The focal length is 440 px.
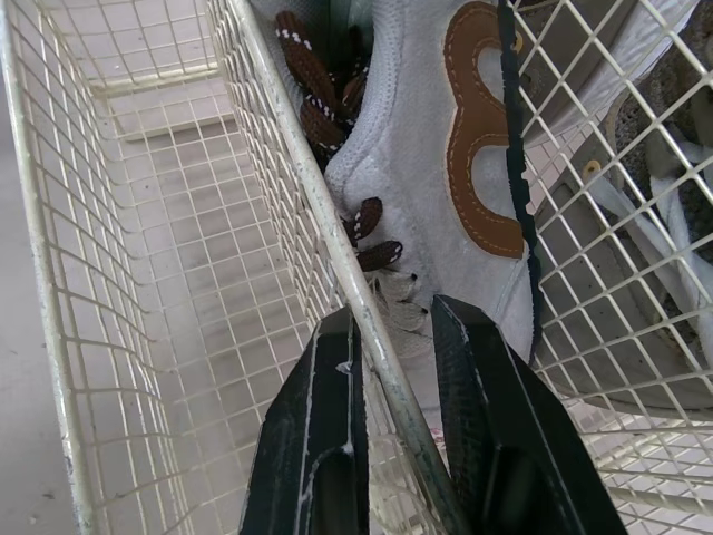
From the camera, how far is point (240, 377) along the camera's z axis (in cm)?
20.6

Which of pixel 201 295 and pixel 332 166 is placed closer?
pixel 332 166

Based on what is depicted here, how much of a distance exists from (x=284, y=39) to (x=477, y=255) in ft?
0.264

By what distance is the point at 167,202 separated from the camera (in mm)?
234

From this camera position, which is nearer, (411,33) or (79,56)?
(411,33)

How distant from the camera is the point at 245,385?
0.672 ft

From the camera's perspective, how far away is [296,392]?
6.9 centimetres

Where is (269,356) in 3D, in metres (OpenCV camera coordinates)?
(-0.042, 0.042, 0.211)

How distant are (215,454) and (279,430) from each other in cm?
14.7

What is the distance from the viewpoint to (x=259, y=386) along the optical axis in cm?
20.6

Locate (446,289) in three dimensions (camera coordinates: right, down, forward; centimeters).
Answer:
(2.6, 0.6, 12.7)

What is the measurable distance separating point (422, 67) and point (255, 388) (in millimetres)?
158

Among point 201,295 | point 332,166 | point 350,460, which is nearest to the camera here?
point 350,460

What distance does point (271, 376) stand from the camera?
0.208 metres

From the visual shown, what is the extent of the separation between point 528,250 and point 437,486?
0.095 metres

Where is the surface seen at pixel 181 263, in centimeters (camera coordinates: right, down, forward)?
(-8.9, -0.3, 22.2)

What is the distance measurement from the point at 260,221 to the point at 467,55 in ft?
0.497

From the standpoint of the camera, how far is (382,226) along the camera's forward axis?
0.109m

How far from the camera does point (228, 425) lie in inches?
7.76

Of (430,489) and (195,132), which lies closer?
(430,489)

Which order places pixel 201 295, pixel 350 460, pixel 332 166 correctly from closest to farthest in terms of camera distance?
pixel 350 460 < pixel 332 166 < pixel 201 295

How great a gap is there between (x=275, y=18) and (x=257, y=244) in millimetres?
143

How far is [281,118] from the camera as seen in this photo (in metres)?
0.088
